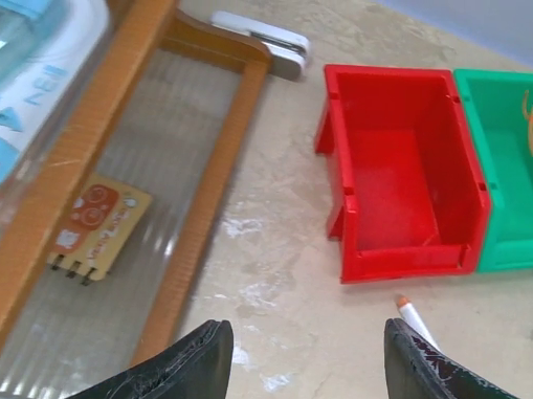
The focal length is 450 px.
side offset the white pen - Right: 7.4 cm
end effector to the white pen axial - 15.0 cm
